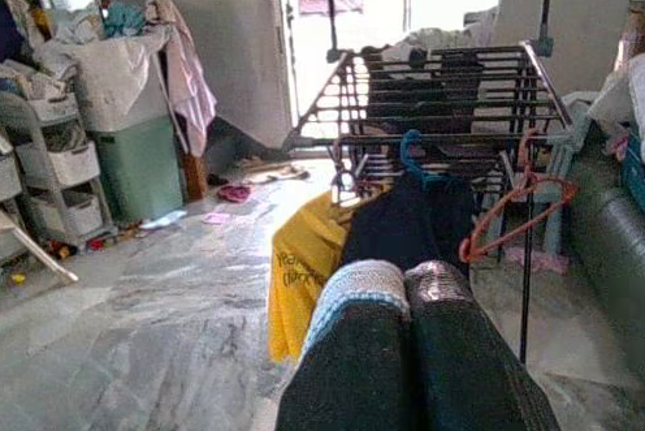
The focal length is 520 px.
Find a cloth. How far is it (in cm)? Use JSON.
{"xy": [307, 244], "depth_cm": 98.4}
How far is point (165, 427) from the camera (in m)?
1.482
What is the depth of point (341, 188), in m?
1.020
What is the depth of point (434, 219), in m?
1.023
